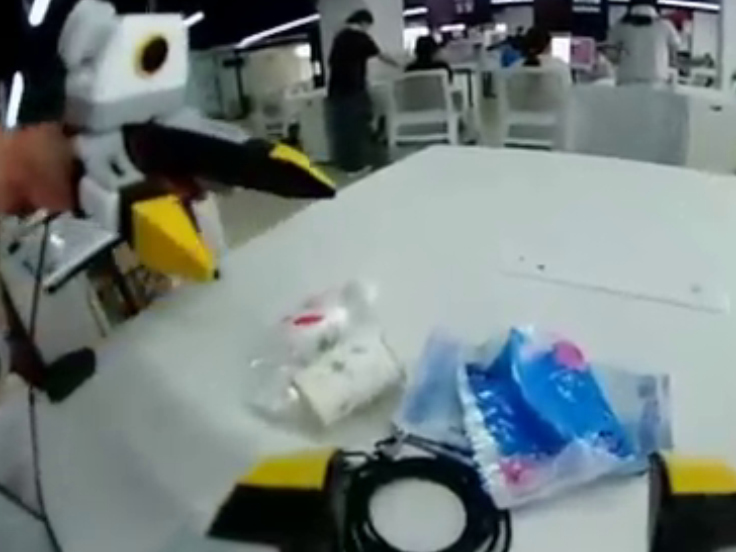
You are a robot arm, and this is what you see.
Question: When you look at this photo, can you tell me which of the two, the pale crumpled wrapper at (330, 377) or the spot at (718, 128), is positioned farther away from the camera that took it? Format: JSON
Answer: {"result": "spot at (718, 128)"}

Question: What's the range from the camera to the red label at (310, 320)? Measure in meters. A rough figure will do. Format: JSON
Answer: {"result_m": 0.40}

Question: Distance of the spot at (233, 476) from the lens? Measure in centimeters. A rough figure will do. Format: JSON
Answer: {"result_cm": 32}

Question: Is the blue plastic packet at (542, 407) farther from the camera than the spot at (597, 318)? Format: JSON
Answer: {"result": false}

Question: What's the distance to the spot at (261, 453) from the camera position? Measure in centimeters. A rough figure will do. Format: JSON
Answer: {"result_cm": 34}

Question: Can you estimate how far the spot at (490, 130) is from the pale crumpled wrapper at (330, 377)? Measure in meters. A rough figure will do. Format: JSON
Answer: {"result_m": 3.45}

